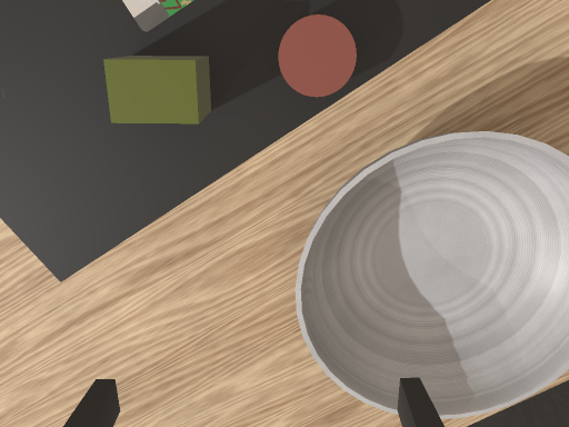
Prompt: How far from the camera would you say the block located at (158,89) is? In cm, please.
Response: Maybe 21.9 cm.

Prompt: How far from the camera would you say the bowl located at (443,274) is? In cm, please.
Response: Maybe 29.8 cm.

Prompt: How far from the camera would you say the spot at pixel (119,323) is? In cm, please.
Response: Maybe 31.4 cm.

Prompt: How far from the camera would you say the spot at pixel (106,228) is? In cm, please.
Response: Maybe 29.0 cm.

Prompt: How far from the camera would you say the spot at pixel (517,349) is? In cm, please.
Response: Maybe 29.0 cm.

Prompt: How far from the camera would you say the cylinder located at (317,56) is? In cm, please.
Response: Maybe 23.5 cm.

